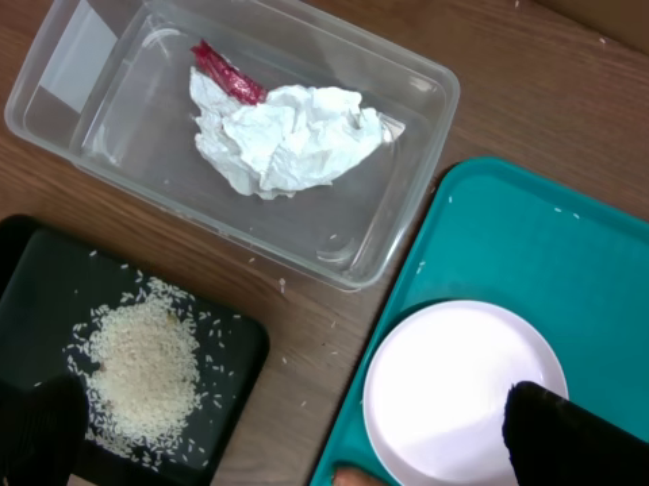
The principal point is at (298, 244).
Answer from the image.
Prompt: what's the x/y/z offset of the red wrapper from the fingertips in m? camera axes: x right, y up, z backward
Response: -0.053, 0.175, -0.296

